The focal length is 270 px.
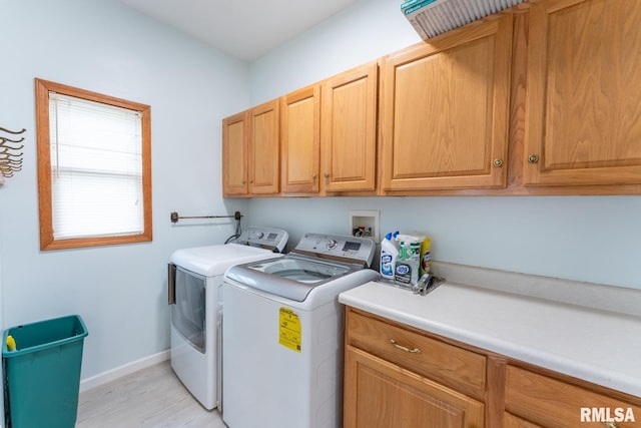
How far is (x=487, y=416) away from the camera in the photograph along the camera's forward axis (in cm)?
87

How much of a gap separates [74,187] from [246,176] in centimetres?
112

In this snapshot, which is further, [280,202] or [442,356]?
[280,202]

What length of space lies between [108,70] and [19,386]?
1.92 meters

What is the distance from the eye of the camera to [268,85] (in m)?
2.53

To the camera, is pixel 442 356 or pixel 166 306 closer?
pixel 442 356

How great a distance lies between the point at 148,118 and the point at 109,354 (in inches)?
68.8

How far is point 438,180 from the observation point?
3.99ft

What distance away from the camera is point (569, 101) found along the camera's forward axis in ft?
3.04

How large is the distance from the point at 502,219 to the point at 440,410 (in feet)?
2.98

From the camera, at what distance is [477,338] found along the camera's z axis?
0.87m

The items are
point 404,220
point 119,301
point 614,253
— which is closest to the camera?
point 614,253

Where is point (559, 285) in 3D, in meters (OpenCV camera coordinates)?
(1.04, 0.31, 1.18)

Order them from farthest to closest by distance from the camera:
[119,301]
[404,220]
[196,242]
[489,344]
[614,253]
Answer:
[196,242]
[119,301]
[404,220]
[614,253]
[489,344]

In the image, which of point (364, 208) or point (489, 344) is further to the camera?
point (364, 208)

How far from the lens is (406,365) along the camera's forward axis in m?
1.05

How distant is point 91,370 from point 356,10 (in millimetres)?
3077

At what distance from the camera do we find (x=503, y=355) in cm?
84

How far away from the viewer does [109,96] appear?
1887 millimetres

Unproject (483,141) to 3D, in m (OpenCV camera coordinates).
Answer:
(0.66, -0.29, 1.10)

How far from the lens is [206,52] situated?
7.86ft

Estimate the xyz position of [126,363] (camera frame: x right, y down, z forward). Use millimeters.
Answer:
(-1447, 1115, 2020)

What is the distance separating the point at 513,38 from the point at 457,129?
365 mm
